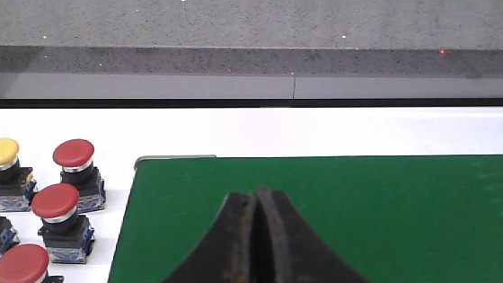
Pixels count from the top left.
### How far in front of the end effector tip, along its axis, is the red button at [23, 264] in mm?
179mm.

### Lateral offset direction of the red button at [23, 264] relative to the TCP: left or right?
Left.

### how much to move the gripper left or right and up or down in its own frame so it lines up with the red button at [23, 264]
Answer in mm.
Left 168mm / down 145mm.

